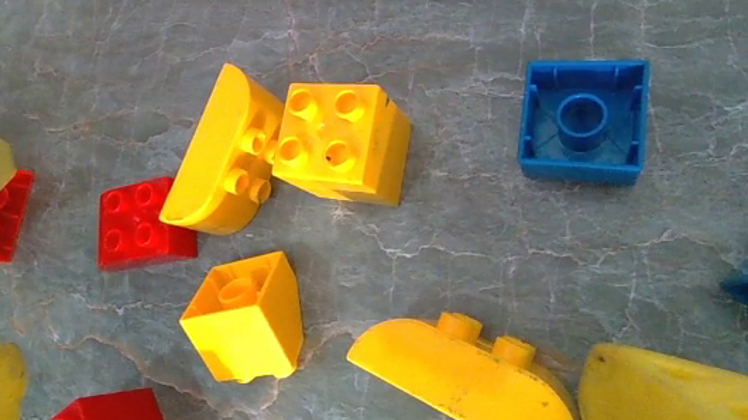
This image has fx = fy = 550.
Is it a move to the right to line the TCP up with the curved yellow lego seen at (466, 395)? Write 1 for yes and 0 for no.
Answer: 1
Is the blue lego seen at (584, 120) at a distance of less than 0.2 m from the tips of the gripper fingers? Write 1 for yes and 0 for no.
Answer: 1
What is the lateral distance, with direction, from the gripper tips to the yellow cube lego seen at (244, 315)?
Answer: left 0.019 m
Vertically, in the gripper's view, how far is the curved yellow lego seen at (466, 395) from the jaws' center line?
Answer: down 0.044 m
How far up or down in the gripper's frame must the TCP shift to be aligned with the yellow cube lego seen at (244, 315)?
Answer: down 0.049 m
